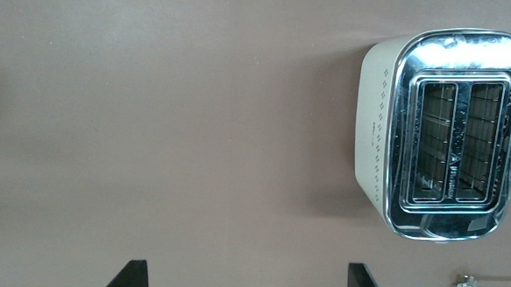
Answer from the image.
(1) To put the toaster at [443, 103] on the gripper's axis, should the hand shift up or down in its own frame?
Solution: Up.
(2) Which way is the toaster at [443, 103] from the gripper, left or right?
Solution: Right.
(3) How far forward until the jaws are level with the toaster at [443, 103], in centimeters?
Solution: 24.2 cm.
